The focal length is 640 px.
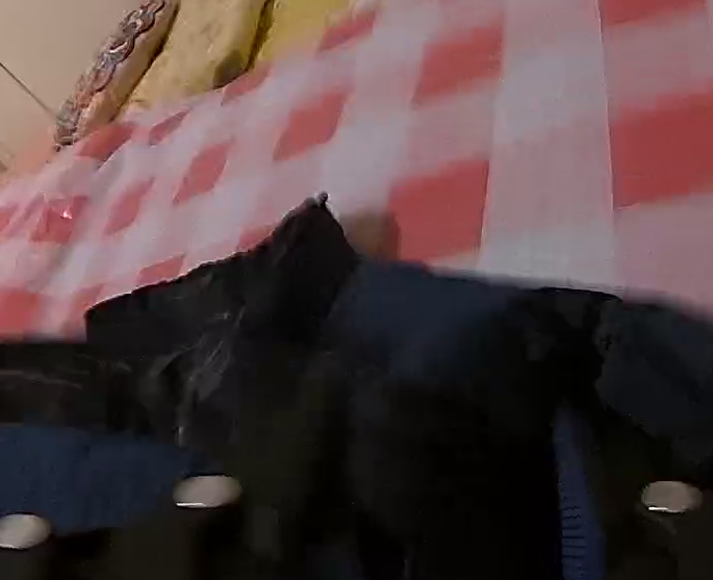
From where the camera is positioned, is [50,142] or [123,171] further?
[50,142]

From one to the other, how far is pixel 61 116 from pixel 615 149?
121.3 cm

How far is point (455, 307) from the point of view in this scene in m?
0.21

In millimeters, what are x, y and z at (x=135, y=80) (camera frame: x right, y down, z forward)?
(-406, -360, 1063)

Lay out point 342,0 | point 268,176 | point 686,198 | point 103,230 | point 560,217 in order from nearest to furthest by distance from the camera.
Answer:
point 686,198
point 560,217
point 268,176
point 103,230
point 342,0

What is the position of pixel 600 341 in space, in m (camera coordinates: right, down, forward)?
(0.070, 0.016, 0.175)

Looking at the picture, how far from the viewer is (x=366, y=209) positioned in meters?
0.32

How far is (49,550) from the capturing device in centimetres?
7.4

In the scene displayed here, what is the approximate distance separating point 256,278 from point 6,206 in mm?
538

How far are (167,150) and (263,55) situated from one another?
530 millimetres

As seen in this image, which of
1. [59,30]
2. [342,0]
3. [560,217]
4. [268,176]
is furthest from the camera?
[59,30]

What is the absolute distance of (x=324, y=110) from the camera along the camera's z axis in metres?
0.41

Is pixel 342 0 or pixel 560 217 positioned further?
pixel 342 0

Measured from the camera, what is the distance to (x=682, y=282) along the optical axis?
0.19m

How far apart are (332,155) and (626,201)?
197 mm

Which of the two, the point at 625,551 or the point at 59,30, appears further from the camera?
the point at 59,30

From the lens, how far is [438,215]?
0.29m

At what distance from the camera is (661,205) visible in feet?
0.69

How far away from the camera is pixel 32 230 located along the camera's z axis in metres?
0.61

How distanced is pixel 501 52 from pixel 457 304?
18.1 cm

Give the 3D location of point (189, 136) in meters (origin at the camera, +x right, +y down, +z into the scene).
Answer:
(-0.151, -0.132, 0.550)

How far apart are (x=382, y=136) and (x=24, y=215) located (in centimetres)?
46.7

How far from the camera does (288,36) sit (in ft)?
3.29
